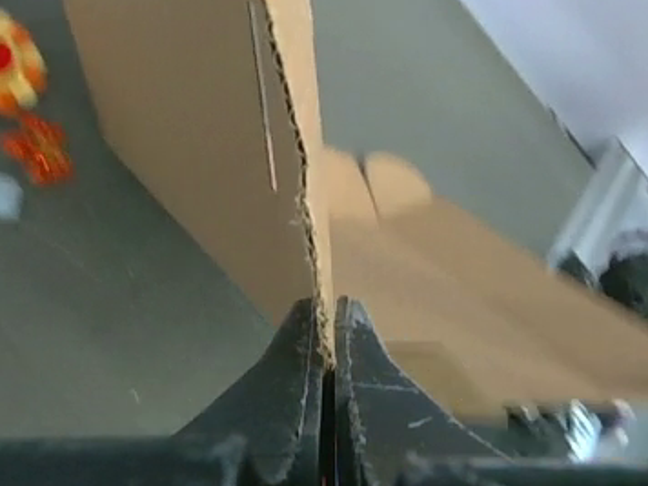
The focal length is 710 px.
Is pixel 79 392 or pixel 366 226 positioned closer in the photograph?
pixel 79 392

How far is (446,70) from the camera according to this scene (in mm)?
716

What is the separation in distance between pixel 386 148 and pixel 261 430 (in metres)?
0.56

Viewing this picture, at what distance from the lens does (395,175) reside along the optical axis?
2.003ft

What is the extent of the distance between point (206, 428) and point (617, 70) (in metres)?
0.82

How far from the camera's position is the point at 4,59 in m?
0.44

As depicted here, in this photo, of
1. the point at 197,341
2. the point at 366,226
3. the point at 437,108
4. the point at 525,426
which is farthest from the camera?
the point at 437,108

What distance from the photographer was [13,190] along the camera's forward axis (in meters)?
0.43

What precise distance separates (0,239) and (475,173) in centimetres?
43.4

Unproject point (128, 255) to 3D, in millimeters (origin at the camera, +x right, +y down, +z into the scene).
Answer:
(-127, 8, 460)

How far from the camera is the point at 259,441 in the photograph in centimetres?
7.8

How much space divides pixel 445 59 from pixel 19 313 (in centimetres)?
48.7

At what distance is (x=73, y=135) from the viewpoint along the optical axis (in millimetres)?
468

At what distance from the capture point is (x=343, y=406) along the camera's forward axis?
3.58 inches

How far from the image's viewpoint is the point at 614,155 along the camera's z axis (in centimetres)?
83.3

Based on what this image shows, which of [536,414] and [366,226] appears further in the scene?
[536,414]

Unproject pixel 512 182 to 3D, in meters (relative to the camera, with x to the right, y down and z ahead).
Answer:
(0.189, -0.060, 0.712)

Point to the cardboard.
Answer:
(172,6)
